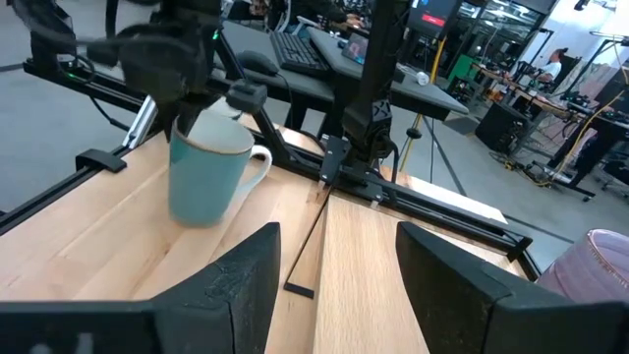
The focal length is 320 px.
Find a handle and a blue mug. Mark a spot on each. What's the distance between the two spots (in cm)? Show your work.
Handle: at (260, 175), depth ~ 53.6 cm
Blue mug: at (210, 132), depth ~ 40.0 cm
Gap in the image plane ~ 6.7 cm
Depth gap = 53.6 - 40.0 = 13.6 cm
Straight-line distance = sqrt(gap in the image plane**2 + depth gap**2) = sqrt(6.7**2 + 13.6**2) = 15.2 cm
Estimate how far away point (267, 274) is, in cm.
8.5
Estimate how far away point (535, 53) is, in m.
4.66
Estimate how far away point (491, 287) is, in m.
0.06
